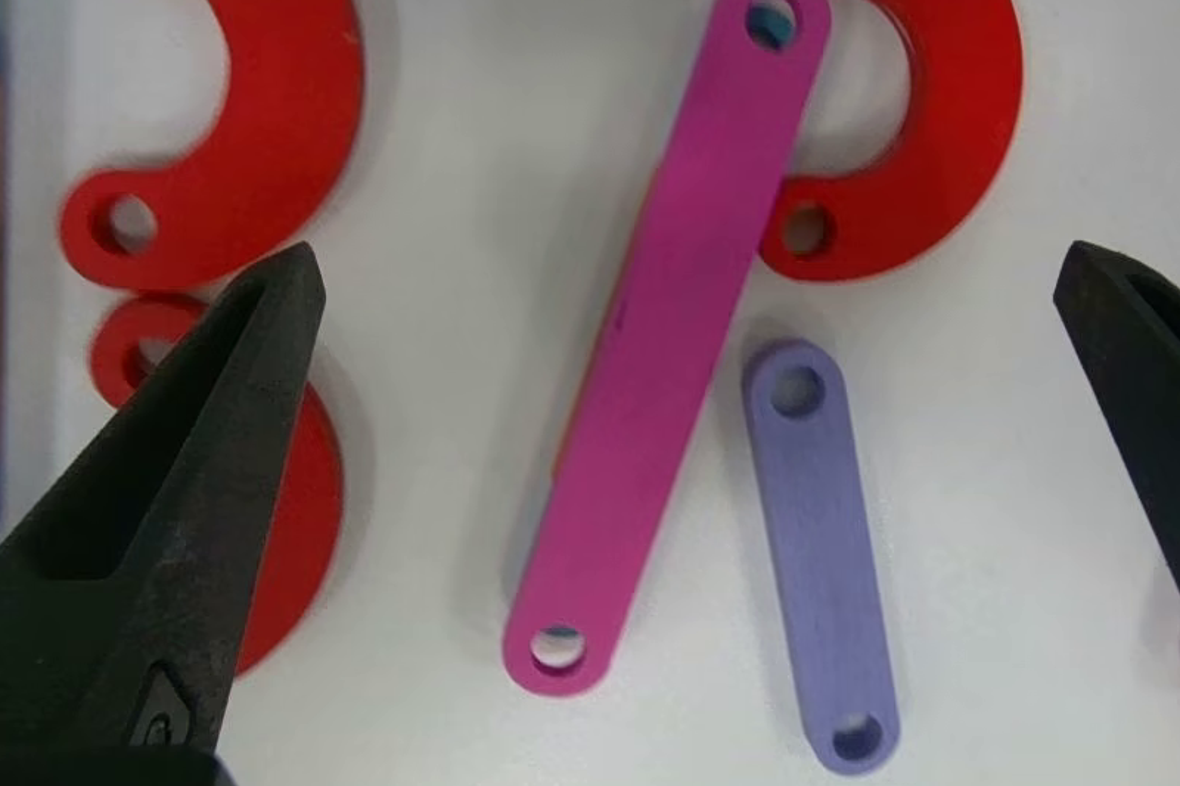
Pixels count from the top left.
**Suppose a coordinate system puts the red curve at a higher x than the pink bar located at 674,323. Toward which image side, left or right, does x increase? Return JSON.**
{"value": "right"}

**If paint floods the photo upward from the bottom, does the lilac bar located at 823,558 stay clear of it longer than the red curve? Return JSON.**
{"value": "no"}

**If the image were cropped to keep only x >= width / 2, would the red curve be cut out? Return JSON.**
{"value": "no"}

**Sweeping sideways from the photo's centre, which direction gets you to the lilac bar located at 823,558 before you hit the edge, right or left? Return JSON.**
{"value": "right"}

